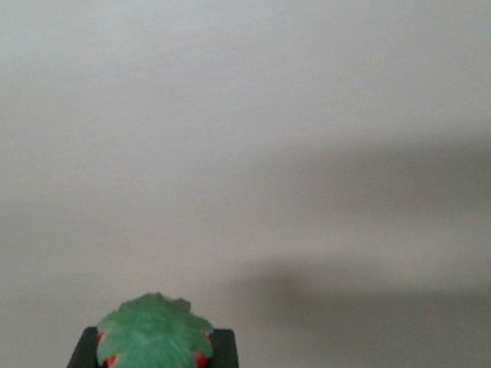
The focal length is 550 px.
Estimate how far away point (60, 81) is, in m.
0.24
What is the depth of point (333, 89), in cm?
21.4
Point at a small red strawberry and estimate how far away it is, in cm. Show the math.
Pixel: (154, 350)
Opposite edges: (98, 358), (208, 358)
Span in the image = 208 - 98 = 110 px
Real span ~ 2.7 cm
Distance = focal length * real span / span in the image = 550 * 2.7 / 110 = 13.5 cm
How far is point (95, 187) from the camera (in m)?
0.24
